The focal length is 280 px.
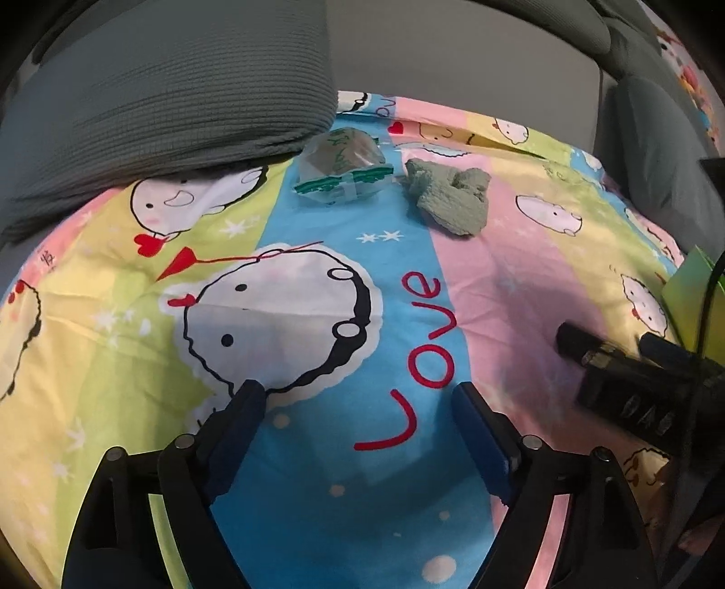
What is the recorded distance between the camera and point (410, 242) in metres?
0.177

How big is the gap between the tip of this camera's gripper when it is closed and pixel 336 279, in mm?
57

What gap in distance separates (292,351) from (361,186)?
11.6 cm

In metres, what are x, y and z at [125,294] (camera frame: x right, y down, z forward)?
(-0.162, -0.011, 0.144)

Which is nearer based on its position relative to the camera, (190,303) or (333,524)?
(333,524)

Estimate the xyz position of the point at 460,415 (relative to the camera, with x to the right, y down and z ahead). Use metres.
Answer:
(0.040, 0.041, 0.099)

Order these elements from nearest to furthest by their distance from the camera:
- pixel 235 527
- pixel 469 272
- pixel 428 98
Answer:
pixel 235 527 → pixel 469 272 → pixel 428 98

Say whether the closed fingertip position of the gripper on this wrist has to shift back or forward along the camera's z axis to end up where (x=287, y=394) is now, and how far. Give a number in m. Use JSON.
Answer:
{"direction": "back", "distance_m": 0.019}

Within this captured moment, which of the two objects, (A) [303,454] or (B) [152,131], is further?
(B) [152,131]

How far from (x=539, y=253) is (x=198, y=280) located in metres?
0.238

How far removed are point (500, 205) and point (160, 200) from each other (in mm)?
341

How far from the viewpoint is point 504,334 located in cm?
13.3

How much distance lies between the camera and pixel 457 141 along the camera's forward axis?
0.397 m

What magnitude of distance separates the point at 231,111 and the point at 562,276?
316mm

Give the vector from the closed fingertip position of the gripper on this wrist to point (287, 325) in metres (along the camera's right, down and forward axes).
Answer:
(-0.034, -0.027, 0.001)

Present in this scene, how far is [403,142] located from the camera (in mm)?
346

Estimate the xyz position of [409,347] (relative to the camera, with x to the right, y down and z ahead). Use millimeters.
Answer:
(24, 17, 127)

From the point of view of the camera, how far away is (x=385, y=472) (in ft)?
0.306

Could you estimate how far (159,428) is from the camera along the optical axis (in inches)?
3.74

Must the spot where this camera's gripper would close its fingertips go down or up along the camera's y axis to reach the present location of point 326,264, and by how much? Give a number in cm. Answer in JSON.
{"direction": "up", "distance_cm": 6.1}

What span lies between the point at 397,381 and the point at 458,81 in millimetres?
489

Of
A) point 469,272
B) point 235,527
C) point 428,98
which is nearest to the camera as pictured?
point 235,527

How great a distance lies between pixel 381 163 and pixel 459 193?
5.9 cm

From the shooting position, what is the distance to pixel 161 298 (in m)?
0.133

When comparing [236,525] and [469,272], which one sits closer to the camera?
[236,525]

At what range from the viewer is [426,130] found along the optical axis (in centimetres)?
39.0

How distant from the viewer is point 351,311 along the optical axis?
138 mm
